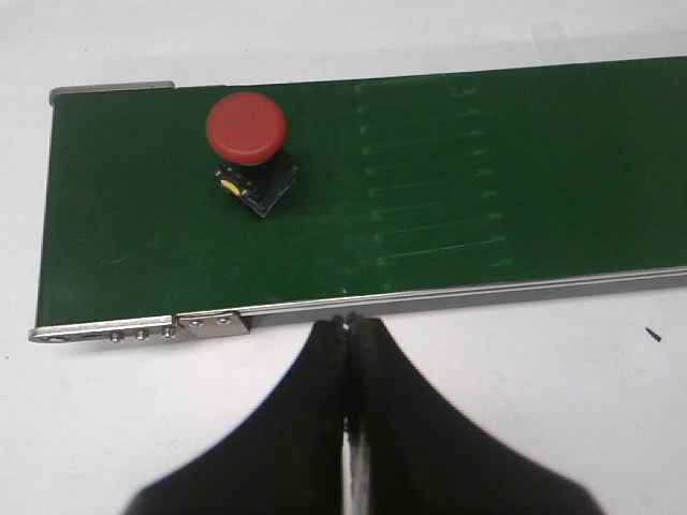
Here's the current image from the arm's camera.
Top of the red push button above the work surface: 5.7 inches.
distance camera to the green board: 13.2 inches.
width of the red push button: 1.5 inches.
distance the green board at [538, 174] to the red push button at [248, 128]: 7.4 inches.
